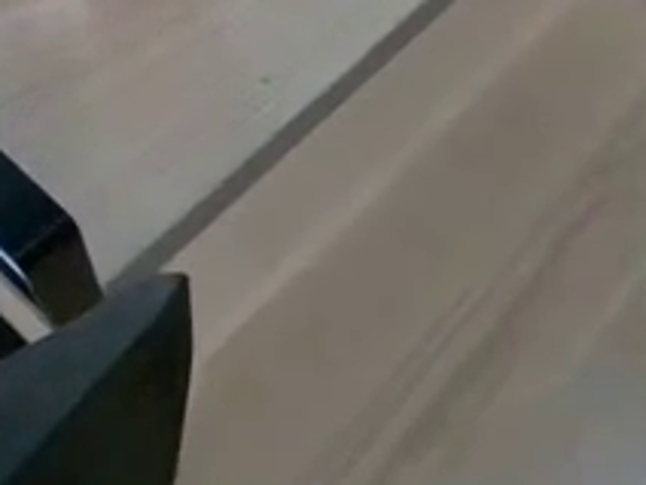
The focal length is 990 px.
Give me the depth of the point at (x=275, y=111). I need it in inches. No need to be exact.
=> I'd estimate 8 inches.
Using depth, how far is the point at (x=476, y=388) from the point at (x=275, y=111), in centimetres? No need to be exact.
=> I'd say 17 centimetres.
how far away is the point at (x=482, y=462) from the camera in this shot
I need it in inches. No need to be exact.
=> 13 inches from the camera.
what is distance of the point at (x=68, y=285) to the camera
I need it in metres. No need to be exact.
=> 0.16 metres or so.
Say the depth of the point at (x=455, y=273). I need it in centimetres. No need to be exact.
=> 35 centimetres from the camera.
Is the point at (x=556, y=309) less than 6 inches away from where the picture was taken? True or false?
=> false
